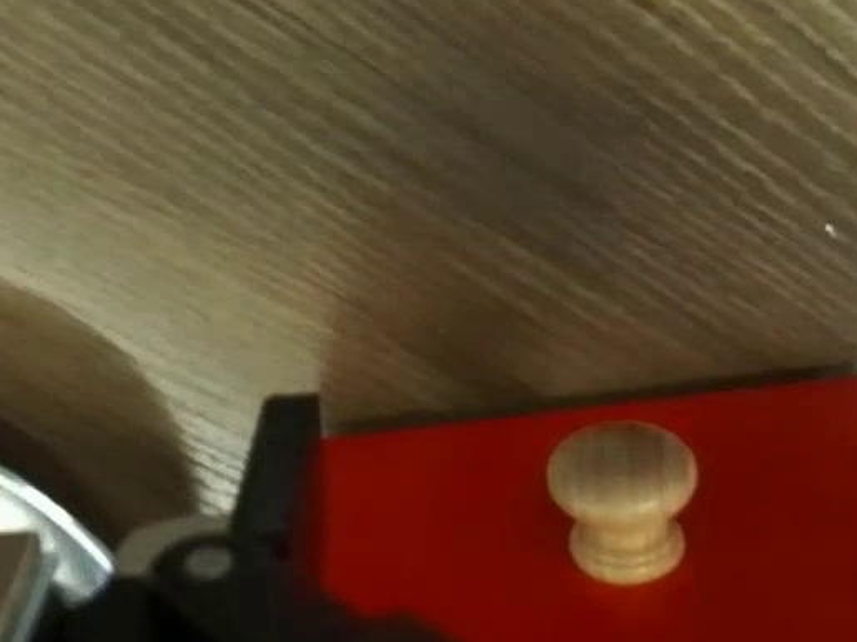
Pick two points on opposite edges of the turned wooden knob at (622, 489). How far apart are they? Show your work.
Physical size: about 2.6 cm
Edge pixels: (622, 421), (622, 584)
Size in the image = 584 - 421 = 163 px
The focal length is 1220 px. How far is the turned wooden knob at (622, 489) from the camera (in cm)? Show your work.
Distance from the camera = focal length * physical size / size in the image = 1220 * 2.6 / 163 = 19.5 cm
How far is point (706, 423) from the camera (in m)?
0.230
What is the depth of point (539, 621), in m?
0.183
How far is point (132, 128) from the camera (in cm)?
22.1
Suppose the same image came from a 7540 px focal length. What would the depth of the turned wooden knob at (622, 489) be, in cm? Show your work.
Distance from the camera = focal length * physical size / size in the image = 7540 * 2.6 / 163 = 120.3 cm
